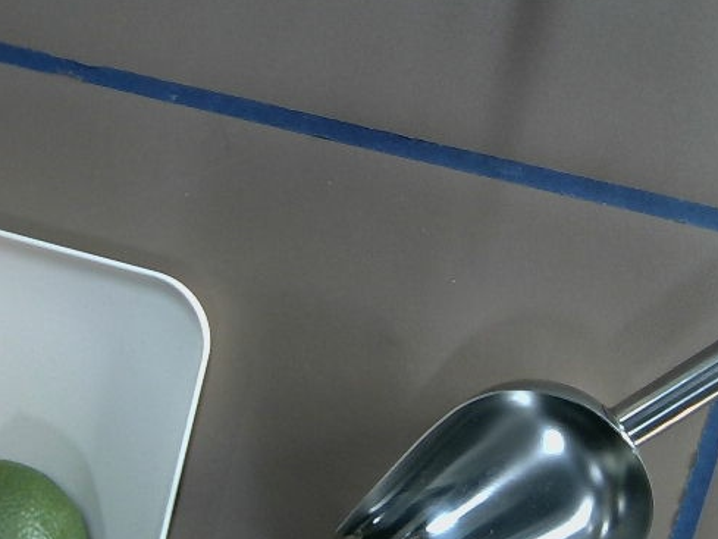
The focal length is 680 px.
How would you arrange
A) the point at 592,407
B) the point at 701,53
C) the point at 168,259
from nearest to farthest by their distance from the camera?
the point at 592,407 < the point at 701,53 < the point at 168,259

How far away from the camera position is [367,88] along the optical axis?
1.064 ft

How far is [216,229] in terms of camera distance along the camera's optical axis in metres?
0.340

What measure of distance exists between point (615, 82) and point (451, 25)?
0.080 meters

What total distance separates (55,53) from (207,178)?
0.101m

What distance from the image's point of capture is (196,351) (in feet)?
1.118

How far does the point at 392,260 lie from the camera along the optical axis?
328 millimetres

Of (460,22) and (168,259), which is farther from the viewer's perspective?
(168,259)

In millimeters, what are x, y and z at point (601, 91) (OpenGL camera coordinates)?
(110, 81, -309)

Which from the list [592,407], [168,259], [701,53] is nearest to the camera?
[592,407]

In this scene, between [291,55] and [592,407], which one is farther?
[291,55]

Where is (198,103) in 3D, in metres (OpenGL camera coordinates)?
(-0.078, 0.081, -0.337)

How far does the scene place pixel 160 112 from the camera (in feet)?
1.116

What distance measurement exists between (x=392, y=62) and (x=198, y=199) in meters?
0.116

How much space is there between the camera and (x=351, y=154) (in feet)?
1.074

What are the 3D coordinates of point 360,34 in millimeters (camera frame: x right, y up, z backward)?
(1, 111, -323)

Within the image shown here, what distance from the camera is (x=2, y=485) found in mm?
320

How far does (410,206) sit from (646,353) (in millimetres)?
130

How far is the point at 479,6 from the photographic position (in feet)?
1.032

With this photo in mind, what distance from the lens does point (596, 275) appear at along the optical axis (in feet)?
1.029

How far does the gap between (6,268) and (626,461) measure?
1.023 ft

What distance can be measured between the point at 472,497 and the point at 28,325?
0.785 feet
